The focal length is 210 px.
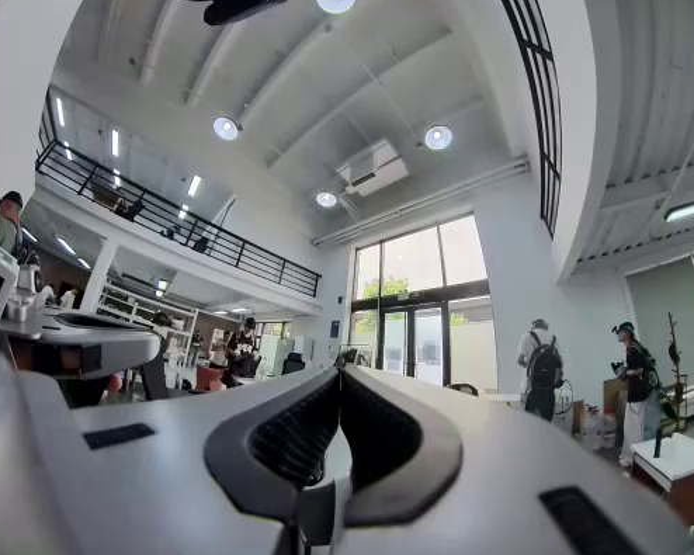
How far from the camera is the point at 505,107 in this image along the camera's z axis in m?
2.571

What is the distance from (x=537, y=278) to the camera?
3165 mm

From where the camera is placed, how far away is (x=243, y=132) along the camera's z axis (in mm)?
4661

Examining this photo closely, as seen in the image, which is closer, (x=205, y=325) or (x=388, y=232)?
(x=388, y=232)

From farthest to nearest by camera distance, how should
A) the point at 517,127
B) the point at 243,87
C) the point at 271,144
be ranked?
the point at 271,144 > the point at 243,87 > the point at 517,127

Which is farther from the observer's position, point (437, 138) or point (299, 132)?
point (299, 132)

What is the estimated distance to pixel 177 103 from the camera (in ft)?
11.793

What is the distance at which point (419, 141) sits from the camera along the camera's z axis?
4285mm

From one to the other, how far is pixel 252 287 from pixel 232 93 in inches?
192.99

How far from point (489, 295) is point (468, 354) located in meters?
1.256

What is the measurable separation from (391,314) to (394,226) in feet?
7.779

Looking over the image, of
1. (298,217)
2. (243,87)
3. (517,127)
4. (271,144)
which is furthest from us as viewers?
(298,217)

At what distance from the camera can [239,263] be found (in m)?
5.203

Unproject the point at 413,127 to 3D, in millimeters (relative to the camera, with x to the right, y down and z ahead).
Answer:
(1574, -3489, 4147)

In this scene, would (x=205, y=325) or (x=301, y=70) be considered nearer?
(x=301, y=70)

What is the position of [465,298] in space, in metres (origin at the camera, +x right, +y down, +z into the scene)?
(2.517, 0.469, 4.166)

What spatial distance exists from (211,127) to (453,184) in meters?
6.521

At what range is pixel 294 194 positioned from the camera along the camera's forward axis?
6.673m

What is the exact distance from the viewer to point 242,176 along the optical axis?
5492 mm

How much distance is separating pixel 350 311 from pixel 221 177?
5.386 m

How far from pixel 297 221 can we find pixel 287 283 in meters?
2.065

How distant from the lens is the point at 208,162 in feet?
16.117

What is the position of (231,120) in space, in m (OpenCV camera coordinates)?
(-2.344, -3.145, 3.298)
